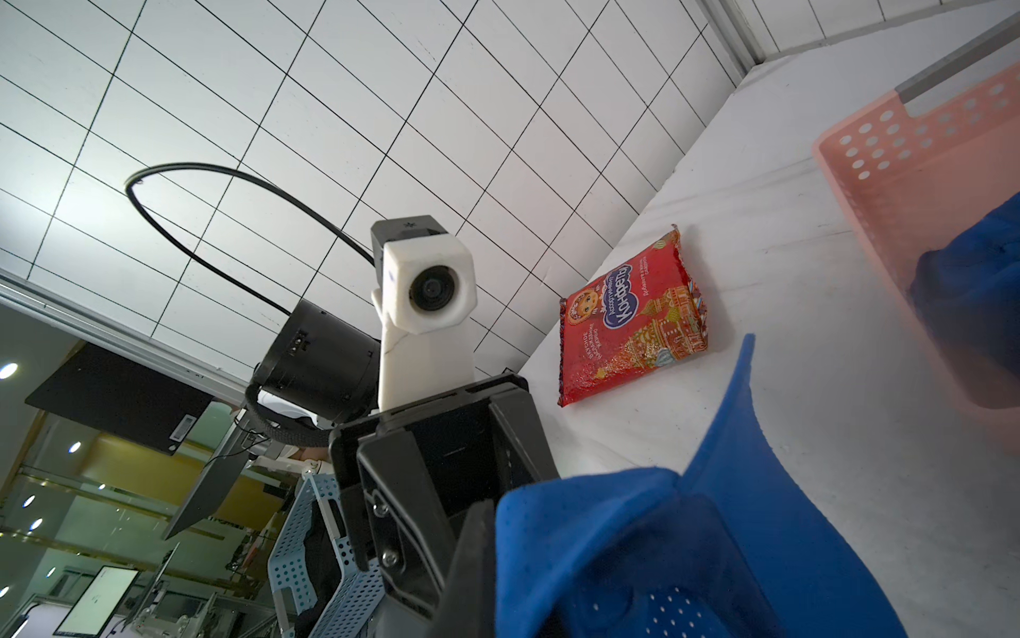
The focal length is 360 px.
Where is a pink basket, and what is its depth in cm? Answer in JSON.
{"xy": [919, 176], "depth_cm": 34.5}
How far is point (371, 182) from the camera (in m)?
0.600
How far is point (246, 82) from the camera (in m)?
0.520
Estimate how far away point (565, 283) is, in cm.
75.2
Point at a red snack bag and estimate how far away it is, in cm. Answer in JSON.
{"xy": [632, 320], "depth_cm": 51.2}
